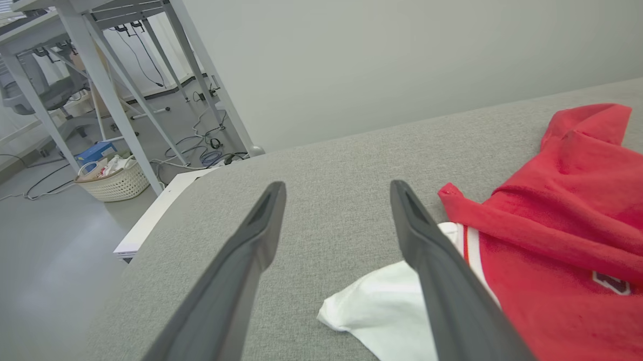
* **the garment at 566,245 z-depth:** 168 mm
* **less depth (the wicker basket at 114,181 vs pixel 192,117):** the wicker basket at 114,181
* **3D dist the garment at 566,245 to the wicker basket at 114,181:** 1448 mm
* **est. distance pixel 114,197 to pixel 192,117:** 942 mm
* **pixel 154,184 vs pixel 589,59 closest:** pixel 589,59
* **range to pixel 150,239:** 378 mm
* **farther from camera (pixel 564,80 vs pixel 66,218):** pixel 66,218
